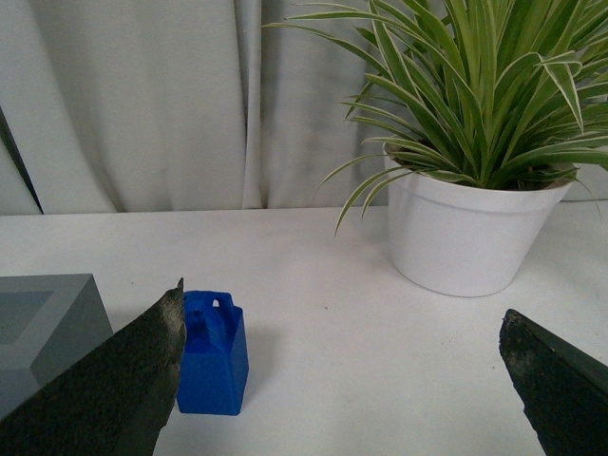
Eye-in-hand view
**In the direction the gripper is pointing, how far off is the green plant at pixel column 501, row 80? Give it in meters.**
About 0.224 m

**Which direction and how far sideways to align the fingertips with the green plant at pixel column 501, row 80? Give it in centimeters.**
Right: 13.8 cm

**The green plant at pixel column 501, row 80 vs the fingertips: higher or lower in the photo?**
Higher

